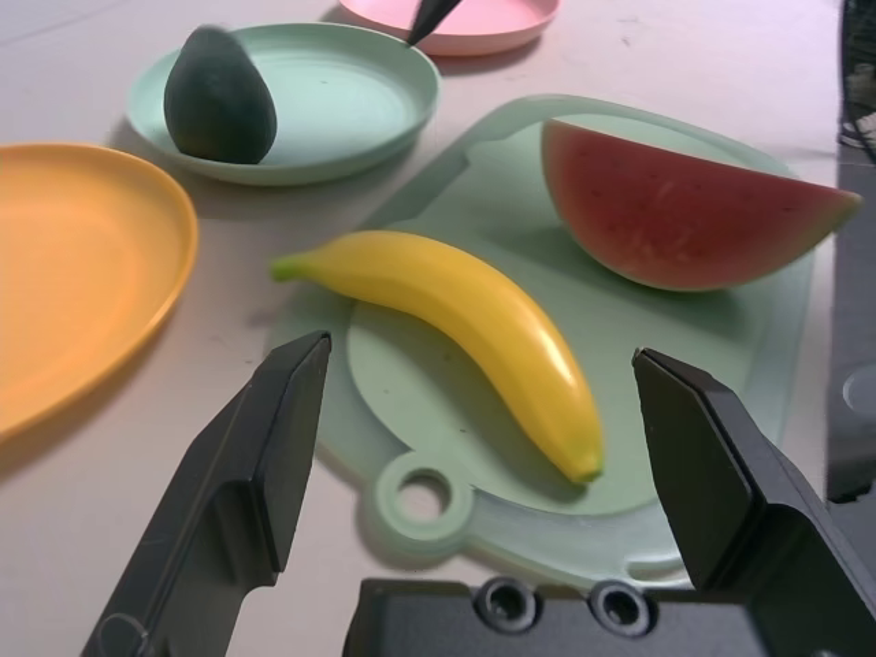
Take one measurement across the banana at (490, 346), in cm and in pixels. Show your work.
Real size ~ 13.3 cm
Edge pixels: (335, 239), (598, 420)
Apparent size = sqrt((598 - 335)**2 + (420 - 239)**2) = 319 px
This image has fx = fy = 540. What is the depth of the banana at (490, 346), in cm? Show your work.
Distance = focal length * real size / apparent size = 540 * 13.3 / 319 = 22.5 cm
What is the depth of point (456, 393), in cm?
21.9
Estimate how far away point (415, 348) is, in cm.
23.4
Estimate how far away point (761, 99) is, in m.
0.408
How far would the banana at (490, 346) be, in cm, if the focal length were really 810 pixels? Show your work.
Distance = focal length * real size / apparent size = 810 * 13.3 / 319 = 33.8 cm
